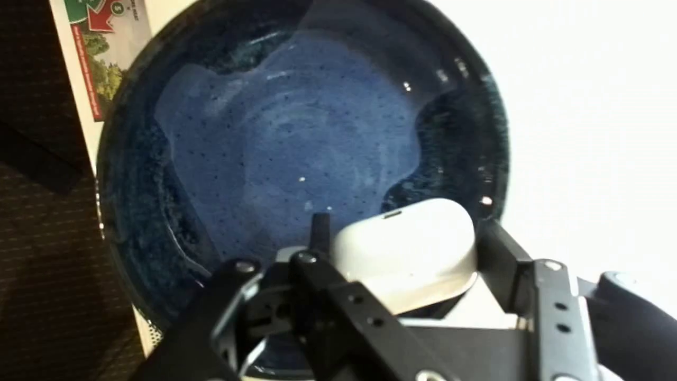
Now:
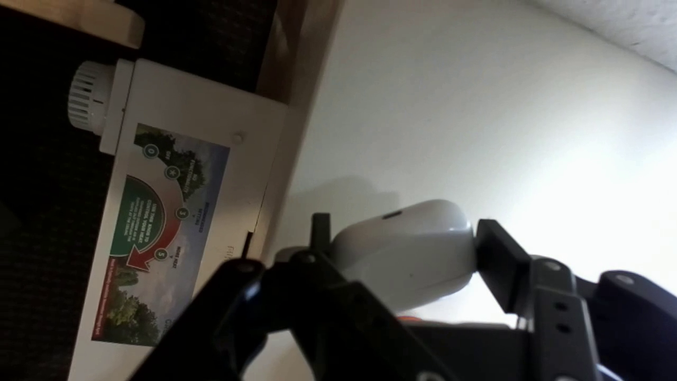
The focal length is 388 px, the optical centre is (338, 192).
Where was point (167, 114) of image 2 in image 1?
out of view
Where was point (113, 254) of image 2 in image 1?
[72, 21]
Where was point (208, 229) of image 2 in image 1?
out of view
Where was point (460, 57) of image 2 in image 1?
out of view
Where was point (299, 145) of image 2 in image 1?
out of view
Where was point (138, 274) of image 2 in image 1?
[106, 37]
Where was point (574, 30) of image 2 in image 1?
out of view
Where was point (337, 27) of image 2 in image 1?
out of view
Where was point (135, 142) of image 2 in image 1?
out of view
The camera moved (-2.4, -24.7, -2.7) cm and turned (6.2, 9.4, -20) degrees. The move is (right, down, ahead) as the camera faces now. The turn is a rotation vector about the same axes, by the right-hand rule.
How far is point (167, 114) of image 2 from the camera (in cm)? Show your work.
In image 1: out of view, so can't triangulate
Estimated depth ≈ 32.8 cm
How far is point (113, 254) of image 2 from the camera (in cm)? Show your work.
In image 1: (72, 21)
Lens distortion: small
With the camera's turn undone = (72, 21) rotated by (-6.2, -9.4, 20) degrees = (63, -44)
Disparity in y = -44 - 254 = -298 px
Pixels from centre = -44 - 192 = -236 px
Depth = (focal length × move down - pixels from centre × move ahead) / disparity = (388 × (-24.7) - (-236) × (-2.7)) / (-298) = (-9583.6 - 637.2) / (-298) = -10220.8 / (-298) = 34.3 cm
